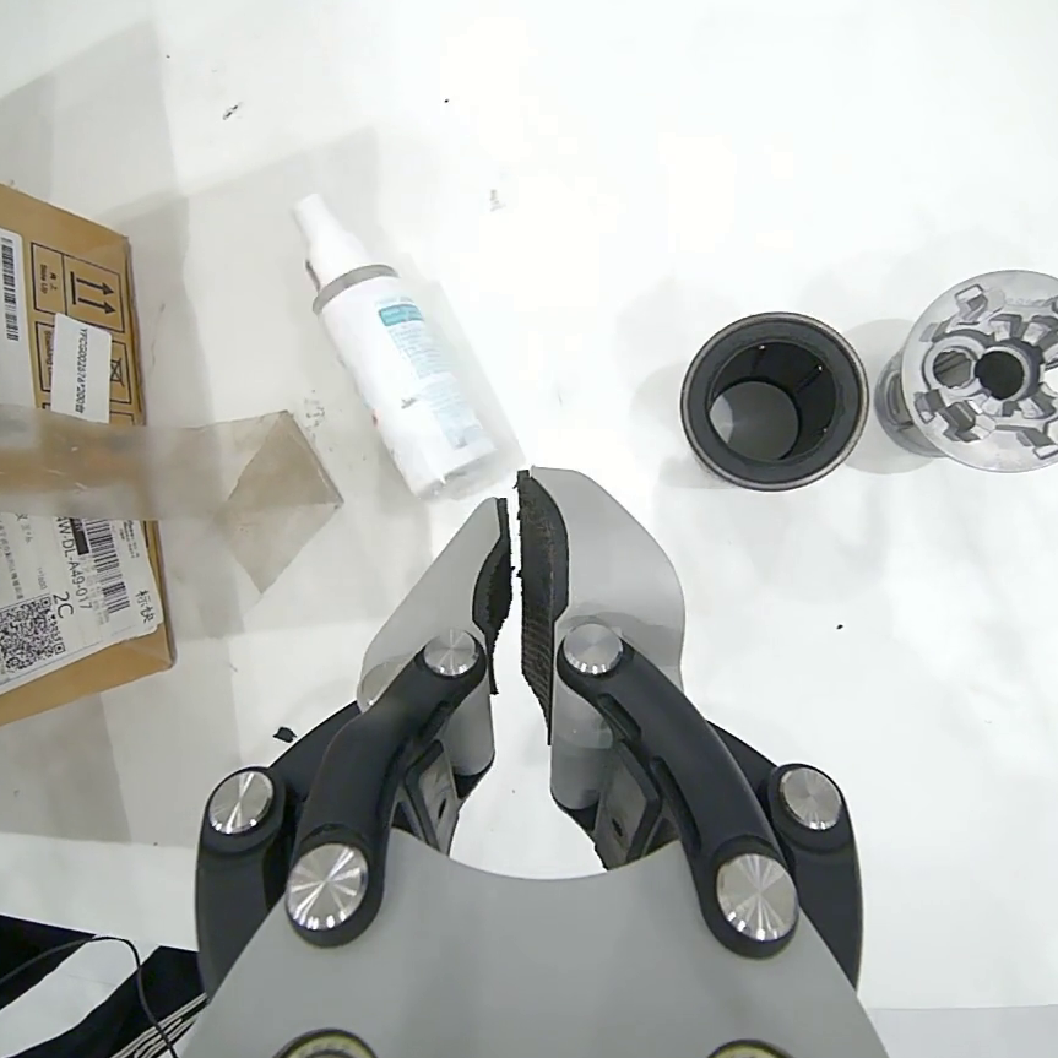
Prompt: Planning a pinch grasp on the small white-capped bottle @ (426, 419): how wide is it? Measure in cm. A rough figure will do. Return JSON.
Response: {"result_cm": 4}

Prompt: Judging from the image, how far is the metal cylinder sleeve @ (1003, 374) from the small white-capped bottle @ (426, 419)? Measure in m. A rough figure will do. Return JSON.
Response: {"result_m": 0.21}

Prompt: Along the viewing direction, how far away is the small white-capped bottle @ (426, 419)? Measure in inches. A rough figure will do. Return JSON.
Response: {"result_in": 10}

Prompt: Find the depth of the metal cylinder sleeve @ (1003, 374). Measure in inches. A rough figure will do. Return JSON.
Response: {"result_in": 7}

